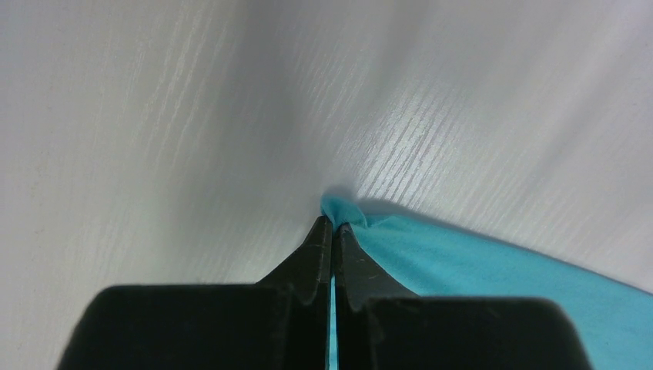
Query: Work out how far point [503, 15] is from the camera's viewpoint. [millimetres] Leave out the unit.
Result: 117
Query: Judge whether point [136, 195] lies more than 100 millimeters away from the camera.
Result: yes
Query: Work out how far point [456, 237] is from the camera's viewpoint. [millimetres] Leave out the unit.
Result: 158
